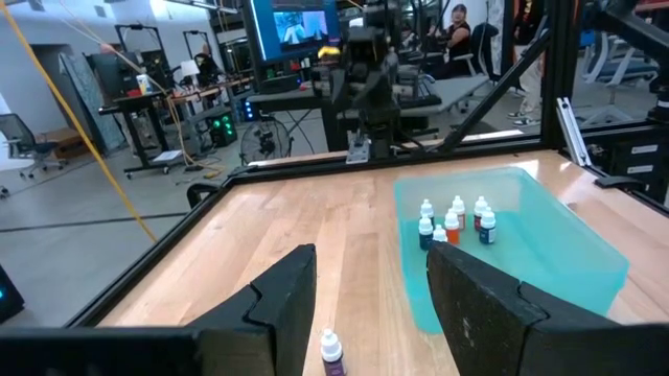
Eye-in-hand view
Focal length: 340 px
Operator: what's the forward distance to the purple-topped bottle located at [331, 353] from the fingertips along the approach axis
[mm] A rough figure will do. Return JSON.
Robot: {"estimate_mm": 121}
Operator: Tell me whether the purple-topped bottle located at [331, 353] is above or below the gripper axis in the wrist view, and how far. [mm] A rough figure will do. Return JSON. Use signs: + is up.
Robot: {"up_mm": -167}
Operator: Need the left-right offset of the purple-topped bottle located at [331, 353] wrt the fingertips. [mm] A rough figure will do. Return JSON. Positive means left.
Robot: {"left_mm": 15}
